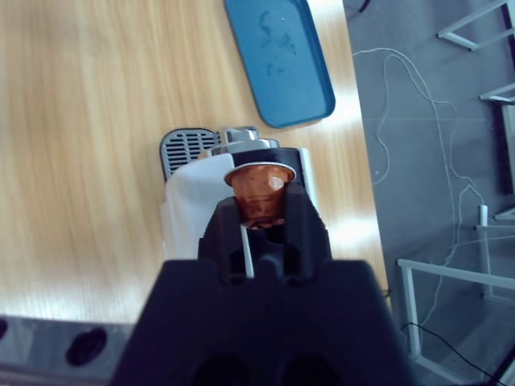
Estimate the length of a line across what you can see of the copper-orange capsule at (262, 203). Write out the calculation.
Actual span: about 3.0 cm
Endpoints: (259, 163), (264, 228)
Apparent span = sqrt((264 - 259)^2 + (228 - 163)^2) = 65 px
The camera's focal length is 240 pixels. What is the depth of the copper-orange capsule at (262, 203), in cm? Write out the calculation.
Distance from the camera = focal length * actual span / apparent span = 240 * 3.0 / 65 = 11.1 cm
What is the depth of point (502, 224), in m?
2.59
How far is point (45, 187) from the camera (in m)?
0.26
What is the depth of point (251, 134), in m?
0.17
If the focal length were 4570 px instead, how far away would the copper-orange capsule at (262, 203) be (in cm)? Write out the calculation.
Distance from the camera = focal length * actual span / apparent span = 4570 * 3.0 / 65 = 210.9 cm
